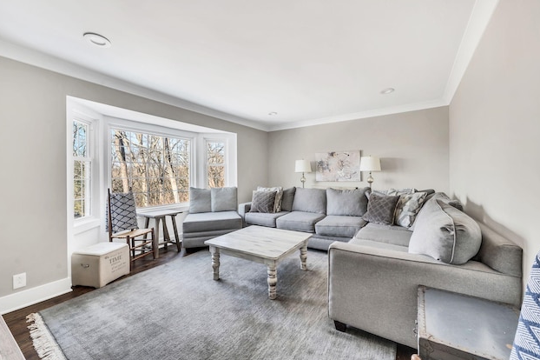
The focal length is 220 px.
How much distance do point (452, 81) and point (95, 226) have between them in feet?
16.2

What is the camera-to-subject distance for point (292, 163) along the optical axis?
4.96 m

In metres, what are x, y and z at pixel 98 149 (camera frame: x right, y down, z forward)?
(-2.44, -0.44, 3.09)

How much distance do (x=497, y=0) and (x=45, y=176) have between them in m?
3.86

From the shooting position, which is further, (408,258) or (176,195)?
(176,195)

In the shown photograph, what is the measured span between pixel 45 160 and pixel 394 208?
409 centimetres

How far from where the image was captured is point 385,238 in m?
2.39

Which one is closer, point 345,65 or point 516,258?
point 516,258

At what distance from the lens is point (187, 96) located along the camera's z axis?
3222 millimetres

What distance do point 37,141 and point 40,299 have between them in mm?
1501

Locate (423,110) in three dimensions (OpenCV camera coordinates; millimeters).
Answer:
(2503, -1145, 3640)

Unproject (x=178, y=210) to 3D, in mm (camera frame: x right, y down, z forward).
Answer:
(-1630, 546, 3894)

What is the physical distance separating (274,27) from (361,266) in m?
1.88

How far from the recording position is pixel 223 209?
414 centimetres

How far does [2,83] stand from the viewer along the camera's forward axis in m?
1.88

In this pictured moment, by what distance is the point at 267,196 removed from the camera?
4084 mm

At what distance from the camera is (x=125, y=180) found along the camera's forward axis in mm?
3447

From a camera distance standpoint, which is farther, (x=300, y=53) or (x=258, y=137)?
(x=258, y=137)

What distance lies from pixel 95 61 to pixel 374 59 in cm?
284

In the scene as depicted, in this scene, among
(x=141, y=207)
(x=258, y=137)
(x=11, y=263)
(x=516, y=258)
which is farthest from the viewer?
(x=258, y=137)

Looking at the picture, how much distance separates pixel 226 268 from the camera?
273 cm

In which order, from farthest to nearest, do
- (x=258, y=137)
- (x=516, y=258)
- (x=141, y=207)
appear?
(x=258, y=137), (x=141, y=207), (x=516, y=258)

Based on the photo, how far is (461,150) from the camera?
2.57 metres
